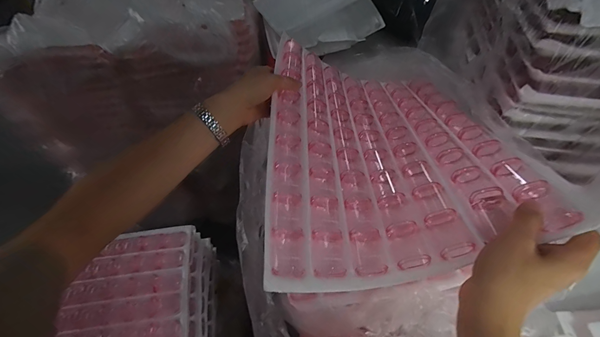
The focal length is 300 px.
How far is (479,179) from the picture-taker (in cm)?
32.5

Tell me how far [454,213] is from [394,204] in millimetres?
62

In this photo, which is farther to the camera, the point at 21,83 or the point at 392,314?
the point at 21,83

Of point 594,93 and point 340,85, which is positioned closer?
point 594,93

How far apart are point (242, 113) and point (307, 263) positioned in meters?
0.20

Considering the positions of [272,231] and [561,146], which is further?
[561,146]

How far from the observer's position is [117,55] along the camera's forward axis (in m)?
0.65

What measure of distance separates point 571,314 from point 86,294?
0.78 metres

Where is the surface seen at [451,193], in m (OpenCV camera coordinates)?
(0.165, 0.028, 0.326)

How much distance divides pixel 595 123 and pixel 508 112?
0.09 m

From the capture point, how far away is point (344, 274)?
0.947 ft

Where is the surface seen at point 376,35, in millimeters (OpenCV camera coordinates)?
(203, -350, 788)

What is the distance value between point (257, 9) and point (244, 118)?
72.5 centimetres

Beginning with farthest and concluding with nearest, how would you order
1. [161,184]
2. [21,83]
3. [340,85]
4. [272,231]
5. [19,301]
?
[21,83] > [340,85] > [161,184] > [272,231] > [19,301]

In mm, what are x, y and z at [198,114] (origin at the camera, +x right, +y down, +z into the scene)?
(-118, -63, 341)

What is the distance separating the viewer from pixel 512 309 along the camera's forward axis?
0.685 ft

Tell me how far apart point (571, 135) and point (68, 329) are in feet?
2.77

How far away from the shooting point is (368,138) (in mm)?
430

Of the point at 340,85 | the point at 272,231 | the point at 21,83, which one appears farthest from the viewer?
the point at 21,83

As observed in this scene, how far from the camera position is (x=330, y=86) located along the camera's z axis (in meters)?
0.49

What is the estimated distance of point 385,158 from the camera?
399 mm

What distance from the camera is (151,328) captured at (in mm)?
508

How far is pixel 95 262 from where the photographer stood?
57.2 centimetres
